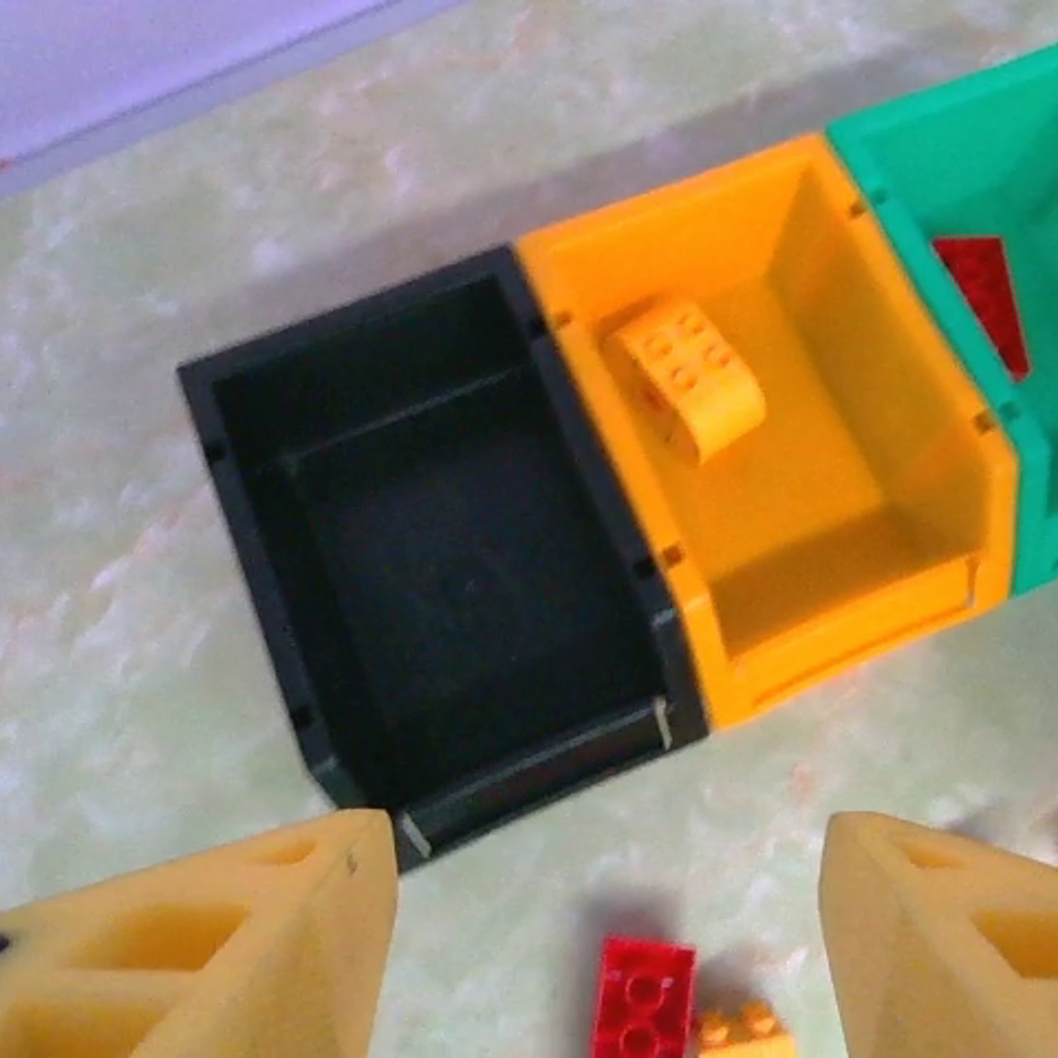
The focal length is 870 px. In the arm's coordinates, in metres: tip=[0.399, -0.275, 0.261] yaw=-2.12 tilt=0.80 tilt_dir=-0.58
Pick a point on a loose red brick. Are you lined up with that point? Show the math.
Loose red brick: pixel (642, 995)
Going straight down, the gripper lands at: (592, 793)
Gap right in the picture ≈ 0.017 m
Gap up in the picture ≈ -0.067 m
Picture right, in the arm's axes = (cos(yaw), sin(yaw)) = (cos(-2.12), sin(-2.12)) = (-0.522, -0.853)
Picture up, in the arm's axes = (-sin(yaw), cos(yaw)) = (0.853, -0.522)
Move = gap right * picture right + gap up * picture up = 0.017 * (-0.522, -0.853) + (-0.067) * (0.853, -0.522) = (-0.066, 0.020) m
Target = tip + move = (0.399, -0.275) + (-0.066, 0.020) = (0.333, -0.255) m
Distance to move = sqrt((-0.066)^2 + 0.020^2) = 0.069 m
Lined up (within 0.02 m)? 0.069 >= 0.02, so no
